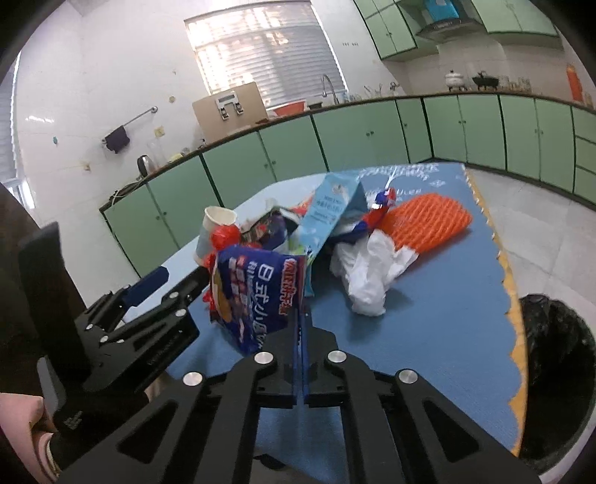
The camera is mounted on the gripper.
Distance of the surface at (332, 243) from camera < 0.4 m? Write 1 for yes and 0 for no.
1
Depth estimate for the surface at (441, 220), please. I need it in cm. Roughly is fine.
20 cm
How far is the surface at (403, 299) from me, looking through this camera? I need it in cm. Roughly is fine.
17 cm
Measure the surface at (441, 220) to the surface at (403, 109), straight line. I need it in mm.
2291 mm
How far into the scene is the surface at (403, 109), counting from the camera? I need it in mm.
1770 mm
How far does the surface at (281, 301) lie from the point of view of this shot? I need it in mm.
123 mm
